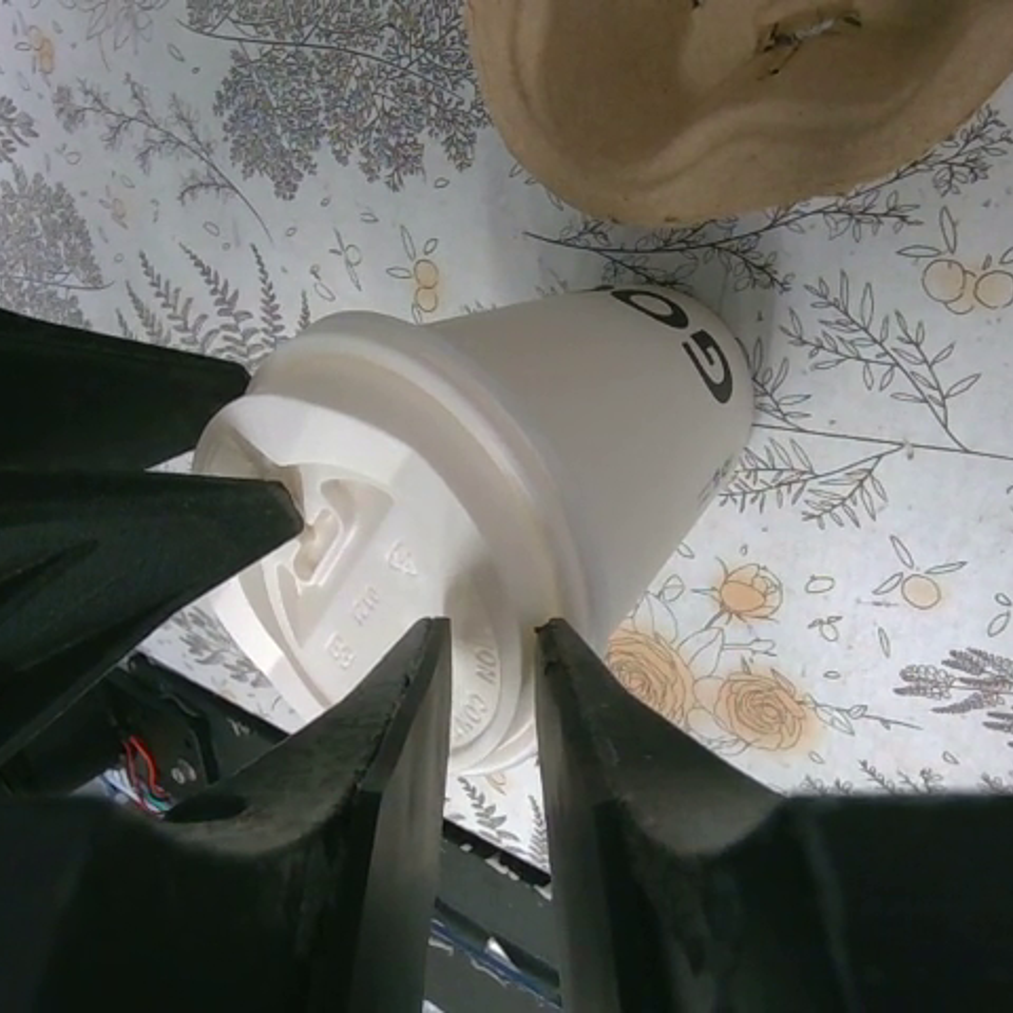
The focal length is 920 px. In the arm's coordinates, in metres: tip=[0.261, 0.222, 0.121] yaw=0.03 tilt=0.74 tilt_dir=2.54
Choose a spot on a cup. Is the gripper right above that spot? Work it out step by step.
Cup: pixel (499, 448)
Going straight down, the gripper lands at: (493, 629)
Gap right in the image ≈ -0.003 m
Gap up in the image ≈ 0.028 m
Image right, in the arm's axes = (cos(yaw), sin(yaw)) = (cos(0.03), sin(0.03)) = (1.000, 0.030)
Image up, in the arm's axes = (-sin(yaw), cos(yaw)) = (-0.030, 1.000)
Move = gap right × image right + gap up × image up = -0.003 × (1.000, 0.030) + 0.028 × (-0.030, 1.000) = (-0.004, 0.028) m
Target = tip + move = (0.261, 0.222) + (-0.004, 0.028) = (0.257, 0.250) m
Length of the move = √((-0.004)² + 0.028²) = 0.028 m
Lined up (within 0.02 m)? 0.028 ≥ 0.02, so no
